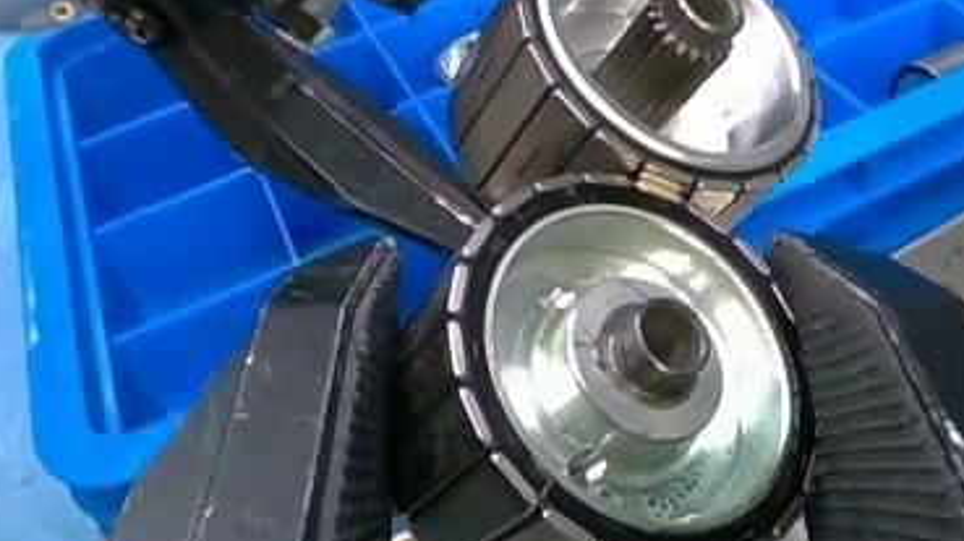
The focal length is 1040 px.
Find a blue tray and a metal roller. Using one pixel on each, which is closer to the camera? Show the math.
Blue tray: at (158, 241), depth: about 30.5 cm
Metal roller: at (604, 429), depth: about 8.1 cm
Comparison: 8.1 < 30.5
Closer: metal roller
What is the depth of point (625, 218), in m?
0.10
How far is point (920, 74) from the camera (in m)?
0.30
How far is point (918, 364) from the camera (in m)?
0.07
